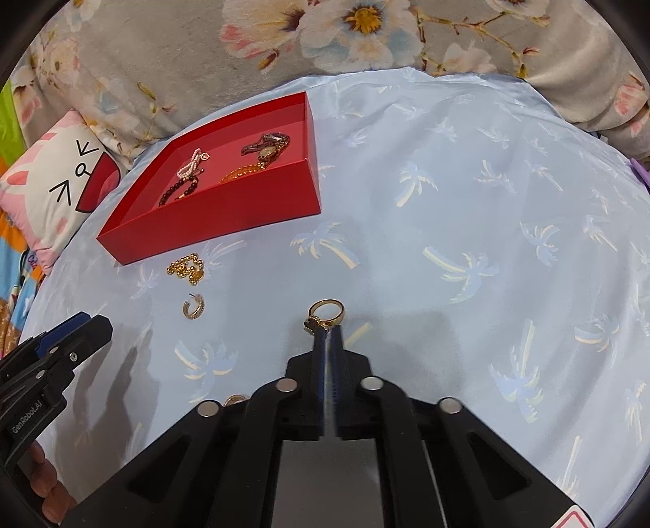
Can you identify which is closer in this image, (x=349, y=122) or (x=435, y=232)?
(x=435, y=232)

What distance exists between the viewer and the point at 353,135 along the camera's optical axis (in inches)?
10.52

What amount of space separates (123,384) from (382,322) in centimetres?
19.6

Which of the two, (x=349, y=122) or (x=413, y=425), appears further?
(x=349, y=122)

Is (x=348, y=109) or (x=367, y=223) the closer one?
(x=367, y=223)

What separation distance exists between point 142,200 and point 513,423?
41.9 centimetres

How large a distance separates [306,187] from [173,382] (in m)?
0.164

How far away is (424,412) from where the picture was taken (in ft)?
0.225

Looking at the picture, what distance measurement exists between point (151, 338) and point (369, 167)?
239mm

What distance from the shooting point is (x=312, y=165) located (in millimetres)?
178

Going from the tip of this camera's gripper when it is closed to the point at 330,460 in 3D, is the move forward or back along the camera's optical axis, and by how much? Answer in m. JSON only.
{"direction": "back", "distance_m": 0.036}

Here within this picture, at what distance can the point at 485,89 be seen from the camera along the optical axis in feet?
0.889

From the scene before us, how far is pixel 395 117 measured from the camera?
0.878 ft

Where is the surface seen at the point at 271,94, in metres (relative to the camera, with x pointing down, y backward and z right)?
(-0.349, -0.391, -0.108)

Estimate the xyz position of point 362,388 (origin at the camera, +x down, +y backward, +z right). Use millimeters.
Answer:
(37, -74, 12)

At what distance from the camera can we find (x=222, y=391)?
4.85 inches

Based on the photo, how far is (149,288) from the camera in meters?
0.187

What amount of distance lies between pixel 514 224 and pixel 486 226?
0.028 metres

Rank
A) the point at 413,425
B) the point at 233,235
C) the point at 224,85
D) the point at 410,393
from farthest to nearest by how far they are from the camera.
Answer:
1. the point at 224,85
2. the point at 233,235
3. the point at 410,393
4. the point at 413,425

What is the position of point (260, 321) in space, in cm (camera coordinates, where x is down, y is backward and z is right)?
(2.9, -14.8, -4.0)

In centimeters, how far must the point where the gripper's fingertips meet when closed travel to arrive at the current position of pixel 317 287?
3.8

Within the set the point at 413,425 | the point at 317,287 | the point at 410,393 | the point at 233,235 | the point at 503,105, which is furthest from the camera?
the point at 503,105

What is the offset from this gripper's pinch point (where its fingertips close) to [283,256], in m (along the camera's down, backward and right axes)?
(-0.049, -0.047, -0.032)

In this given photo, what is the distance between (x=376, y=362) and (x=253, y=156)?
28.6cm

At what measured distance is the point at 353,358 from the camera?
9.3 cm

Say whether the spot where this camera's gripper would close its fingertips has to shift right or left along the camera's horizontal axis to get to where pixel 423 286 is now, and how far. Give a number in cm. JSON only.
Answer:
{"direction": "right", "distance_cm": 5.5}

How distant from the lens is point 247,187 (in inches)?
6.64
